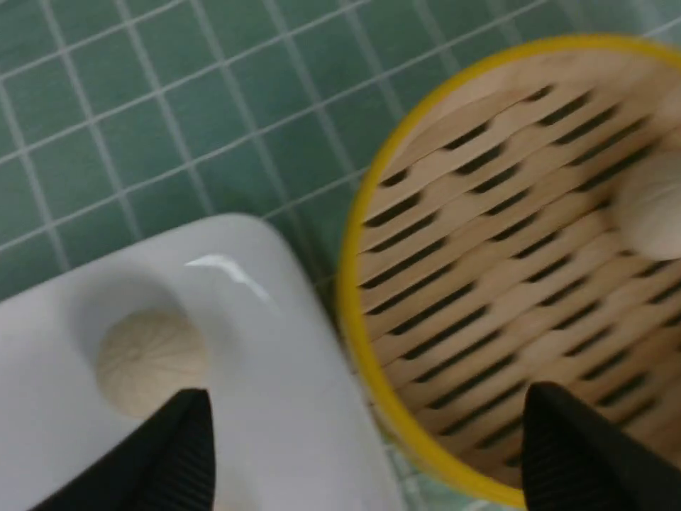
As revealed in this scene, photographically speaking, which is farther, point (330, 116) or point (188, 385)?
point (330, 116)

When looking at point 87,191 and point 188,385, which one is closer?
point 188,385

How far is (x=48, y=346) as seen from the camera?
331 mm

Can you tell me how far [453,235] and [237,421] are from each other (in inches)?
5.77

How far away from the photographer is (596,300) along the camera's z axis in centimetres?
33.4

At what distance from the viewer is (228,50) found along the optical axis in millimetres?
385

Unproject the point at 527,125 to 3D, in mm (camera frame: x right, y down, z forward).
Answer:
(101, -70, 350)

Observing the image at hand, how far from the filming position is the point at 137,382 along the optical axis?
29.4cm

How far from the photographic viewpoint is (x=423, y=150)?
34.2 centimetres

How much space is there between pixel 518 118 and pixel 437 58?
69mm

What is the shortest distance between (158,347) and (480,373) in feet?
0.516

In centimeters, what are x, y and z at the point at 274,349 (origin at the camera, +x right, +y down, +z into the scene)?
(-3.4, 4.9, 33.5)

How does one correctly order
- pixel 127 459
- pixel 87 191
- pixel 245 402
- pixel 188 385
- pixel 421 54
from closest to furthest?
pixel 127 459 < pixel 188 385 < pixel 245 402 < pixel 87 191 < pixel 421 54

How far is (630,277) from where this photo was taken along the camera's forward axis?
0.335 m

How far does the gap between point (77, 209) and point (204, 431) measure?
28.2 cm

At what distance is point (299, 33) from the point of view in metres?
0.389

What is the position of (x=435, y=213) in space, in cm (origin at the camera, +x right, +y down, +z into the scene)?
(5.0, -2.2, 34.0)

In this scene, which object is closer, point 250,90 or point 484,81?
point 484,81

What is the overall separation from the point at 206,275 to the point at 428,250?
0.386 feet

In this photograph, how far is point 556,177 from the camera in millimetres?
344

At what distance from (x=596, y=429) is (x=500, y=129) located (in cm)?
27.5

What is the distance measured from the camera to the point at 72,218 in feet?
1.169

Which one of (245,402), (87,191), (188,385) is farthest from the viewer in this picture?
(87,191)
